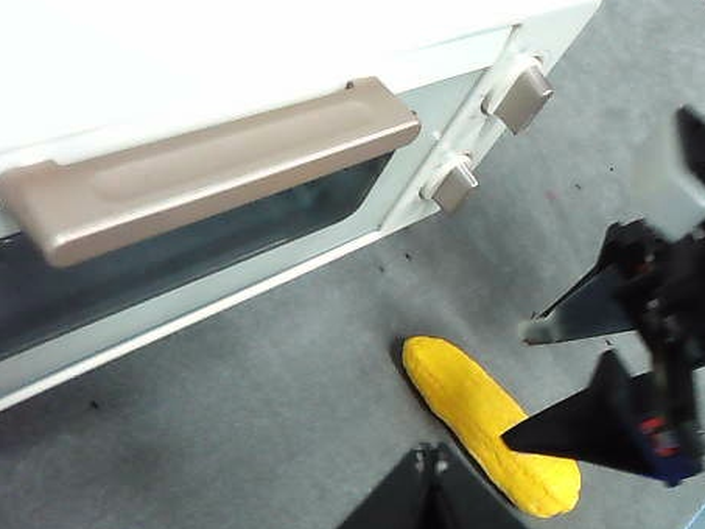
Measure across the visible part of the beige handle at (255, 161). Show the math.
Real size: about 13.3 cm
Endpoints: (19, 222), (417, 120)
Size in pixels = sqrt((417 - 19)^2 + (222 - 120)^2) = 411 px
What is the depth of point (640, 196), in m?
0.285
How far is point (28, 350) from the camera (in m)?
0.285
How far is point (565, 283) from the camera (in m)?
0.539
